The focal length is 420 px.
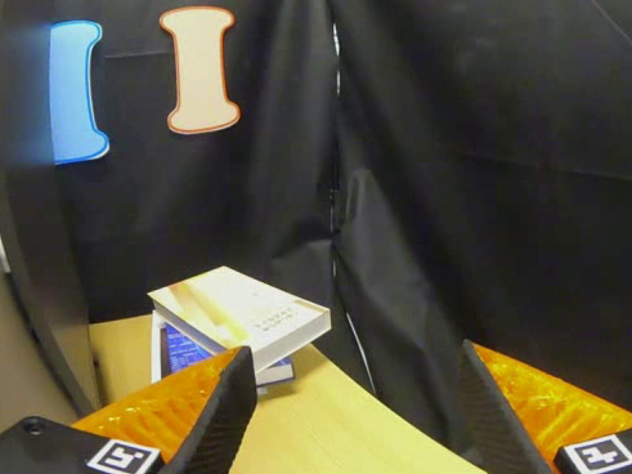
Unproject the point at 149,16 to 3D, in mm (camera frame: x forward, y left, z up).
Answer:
(651, 340, 469)

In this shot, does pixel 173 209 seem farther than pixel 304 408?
Yes

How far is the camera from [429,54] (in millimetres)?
638

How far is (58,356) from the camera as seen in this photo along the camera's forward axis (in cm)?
29.3

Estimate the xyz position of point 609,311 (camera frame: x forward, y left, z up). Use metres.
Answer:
(0.510, -0.441, -0.148)

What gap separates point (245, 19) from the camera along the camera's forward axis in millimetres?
772

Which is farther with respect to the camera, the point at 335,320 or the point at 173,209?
the point at 335,320

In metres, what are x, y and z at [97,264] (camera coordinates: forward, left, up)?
(0.719, 0.422, -0.073)

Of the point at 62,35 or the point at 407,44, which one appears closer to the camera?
the point at 62,35

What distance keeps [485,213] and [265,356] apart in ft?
1.446

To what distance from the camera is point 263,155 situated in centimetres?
89.7

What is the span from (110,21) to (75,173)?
328 mm

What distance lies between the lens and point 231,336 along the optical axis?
53.0 centimetres

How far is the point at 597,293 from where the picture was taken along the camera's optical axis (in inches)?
20.50

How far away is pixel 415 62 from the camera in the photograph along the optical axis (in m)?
0.683

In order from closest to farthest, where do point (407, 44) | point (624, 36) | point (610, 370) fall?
point (624, 36) < point (610, 370) < point (407, 44)

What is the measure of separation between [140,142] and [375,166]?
50.0 cm

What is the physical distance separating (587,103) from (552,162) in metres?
0.114

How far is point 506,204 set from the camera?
24.30 inches

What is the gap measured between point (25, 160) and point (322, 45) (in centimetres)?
73.5

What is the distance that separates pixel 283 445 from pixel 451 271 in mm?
501

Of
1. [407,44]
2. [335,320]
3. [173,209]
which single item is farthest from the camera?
[335,320]

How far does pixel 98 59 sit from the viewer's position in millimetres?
617
